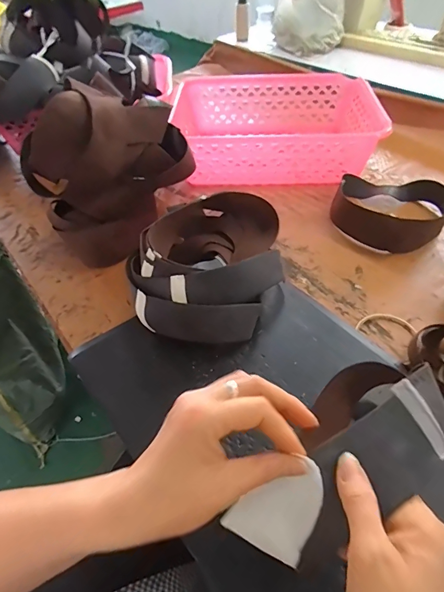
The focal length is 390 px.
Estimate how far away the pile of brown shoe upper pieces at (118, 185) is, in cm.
63.3
